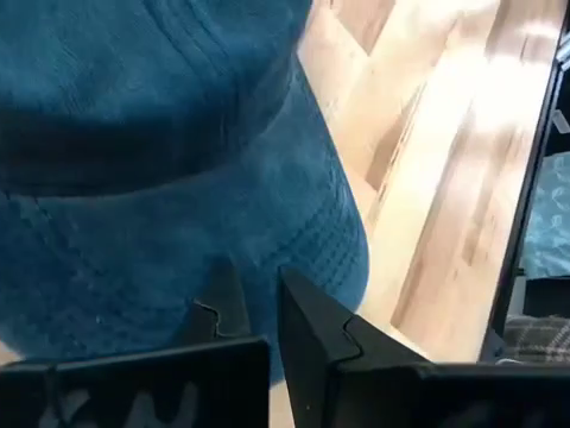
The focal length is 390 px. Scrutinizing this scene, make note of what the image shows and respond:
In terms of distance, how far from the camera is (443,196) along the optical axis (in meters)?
0.263

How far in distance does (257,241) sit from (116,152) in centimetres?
6.0

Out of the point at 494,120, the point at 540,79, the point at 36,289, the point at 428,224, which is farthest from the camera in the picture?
the point at 540,79

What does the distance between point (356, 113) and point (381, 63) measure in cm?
4.1

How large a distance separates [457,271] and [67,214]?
0.244m

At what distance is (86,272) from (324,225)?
0.305 ft

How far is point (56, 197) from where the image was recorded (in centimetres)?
11.6

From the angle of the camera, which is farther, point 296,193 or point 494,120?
point 494,120

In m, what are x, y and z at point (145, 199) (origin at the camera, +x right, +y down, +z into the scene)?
(-0.048, -0.005, 0.129)

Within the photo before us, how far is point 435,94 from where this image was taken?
0.265 meters

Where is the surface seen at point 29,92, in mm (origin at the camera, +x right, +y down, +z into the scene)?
(-74, -35, 104)

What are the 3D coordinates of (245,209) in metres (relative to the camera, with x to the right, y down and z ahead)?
(-0.016, -0.002, 0.148)

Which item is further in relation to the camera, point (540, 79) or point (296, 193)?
point (540, 79)

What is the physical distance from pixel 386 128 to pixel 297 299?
16.8 cm

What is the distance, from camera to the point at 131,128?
120 mm

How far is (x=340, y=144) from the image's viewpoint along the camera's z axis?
0.668 ft

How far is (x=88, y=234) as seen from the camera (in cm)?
12.0

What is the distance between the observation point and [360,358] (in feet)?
0.211

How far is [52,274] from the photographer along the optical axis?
11.7 cm

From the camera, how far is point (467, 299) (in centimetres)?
27.3

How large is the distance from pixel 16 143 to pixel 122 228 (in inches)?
1.59

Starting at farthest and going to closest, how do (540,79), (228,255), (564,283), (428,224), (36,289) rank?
(564,283) > (540,79) > (428,224) > (228,255) > (36,289)

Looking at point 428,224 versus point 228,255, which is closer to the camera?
point 228,255
